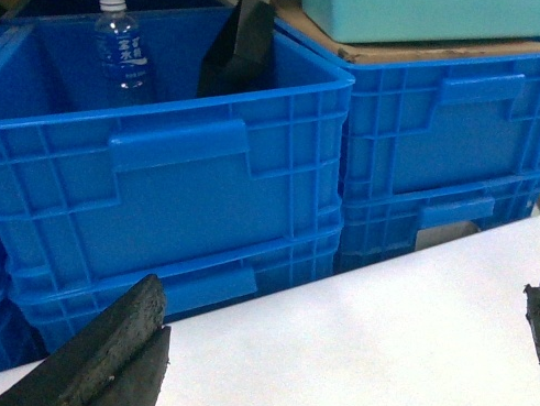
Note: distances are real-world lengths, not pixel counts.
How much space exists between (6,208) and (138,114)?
124mm

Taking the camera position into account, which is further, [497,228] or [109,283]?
[497,228]

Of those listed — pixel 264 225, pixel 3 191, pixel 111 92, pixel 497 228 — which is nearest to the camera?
pixel 3 191

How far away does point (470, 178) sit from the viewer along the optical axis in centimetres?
53.2

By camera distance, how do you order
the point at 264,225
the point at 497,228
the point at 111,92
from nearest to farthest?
1. the point at 264,225
2. the point at 497,228
3. the point at 111,92

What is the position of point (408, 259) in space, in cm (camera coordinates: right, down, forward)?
(15.7, 6.4, 49.2)

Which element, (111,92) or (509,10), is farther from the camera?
(111,92)

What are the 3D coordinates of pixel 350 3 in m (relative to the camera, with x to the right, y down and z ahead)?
(0.089, -0.222, 0.481)

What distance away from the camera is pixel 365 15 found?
48.8 cm

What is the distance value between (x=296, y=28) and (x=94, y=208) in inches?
14.97

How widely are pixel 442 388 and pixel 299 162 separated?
0.746ft

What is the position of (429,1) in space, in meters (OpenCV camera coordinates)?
(0.182, -0.231, 0.486)

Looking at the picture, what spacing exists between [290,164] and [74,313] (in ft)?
0.769

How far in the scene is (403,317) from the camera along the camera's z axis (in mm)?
420

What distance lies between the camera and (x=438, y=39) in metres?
0.514

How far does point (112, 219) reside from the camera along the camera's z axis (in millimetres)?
381

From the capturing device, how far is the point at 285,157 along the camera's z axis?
1.304 feet

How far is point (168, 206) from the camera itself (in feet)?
1.276

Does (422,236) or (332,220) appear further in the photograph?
(422,236)

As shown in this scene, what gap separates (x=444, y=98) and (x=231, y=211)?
24.8 cm

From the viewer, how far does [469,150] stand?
0.507 m

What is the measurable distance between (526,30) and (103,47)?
1.801 feet

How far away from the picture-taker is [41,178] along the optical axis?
0.347 m
